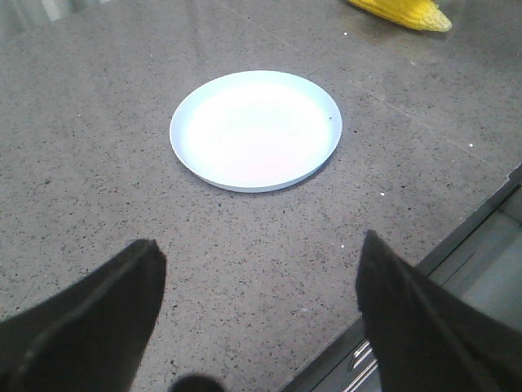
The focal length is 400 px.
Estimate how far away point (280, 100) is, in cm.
47.5
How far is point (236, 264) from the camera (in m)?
0.342
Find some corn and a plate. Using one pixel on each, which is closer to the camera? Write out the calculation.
Corn: pixel (413, 14), depth ~ 54.3 cm
Plate: pixel (254, 131), depth ~ 44.2 cm
Compare the depths: 44.2 < 54.3
Answer: plate
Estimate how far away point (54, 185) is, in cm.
41.3
